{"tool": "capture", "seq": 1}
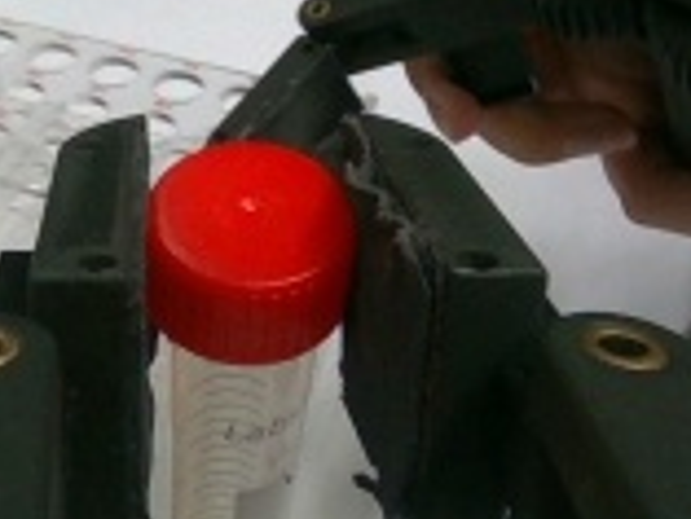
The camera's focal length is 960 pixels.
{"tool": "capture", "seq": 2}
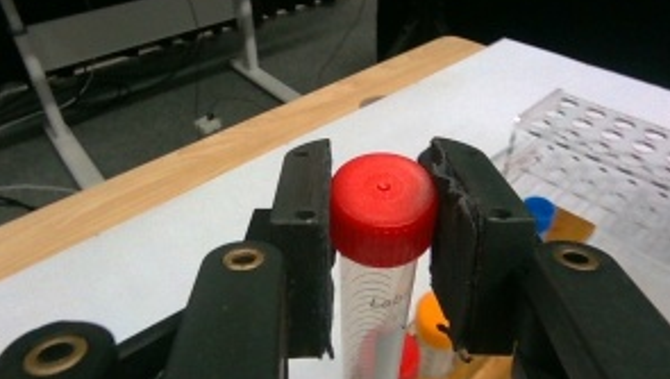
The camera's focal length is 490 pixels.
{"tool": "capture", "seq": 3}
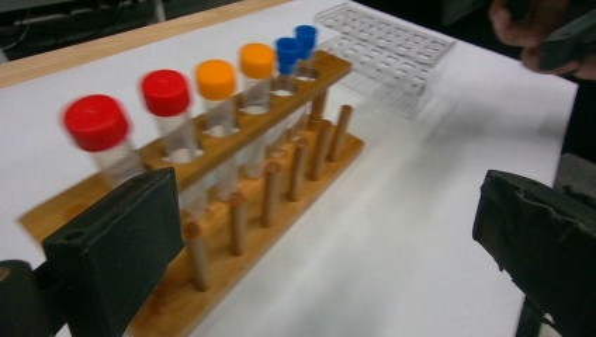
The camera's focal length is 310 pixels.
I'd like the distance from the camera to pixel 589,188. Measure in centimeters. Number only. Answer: 121.4
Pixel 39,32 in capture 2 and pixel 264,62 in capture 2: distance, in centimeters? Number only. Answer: 86.3
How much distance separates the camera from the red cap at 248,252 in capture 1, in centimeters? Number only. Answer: 8.9
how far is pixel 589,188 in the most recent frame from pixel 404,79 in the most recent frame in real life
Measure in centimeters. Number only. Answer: 137.9
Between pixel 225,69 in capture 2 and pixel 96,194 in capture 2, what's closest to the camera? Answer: pixel 96,194 in capture 2
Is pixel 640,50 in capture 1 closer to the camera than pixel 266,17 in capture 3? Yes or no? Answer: Yes
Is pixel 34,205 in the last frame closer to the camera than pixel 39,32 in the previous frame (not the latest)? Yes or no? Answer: Yes
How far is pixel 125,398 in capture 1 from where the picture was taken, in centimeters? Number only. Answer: 7.8
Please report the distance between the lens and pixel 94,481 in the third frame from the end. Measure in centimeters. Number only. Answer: 8.0
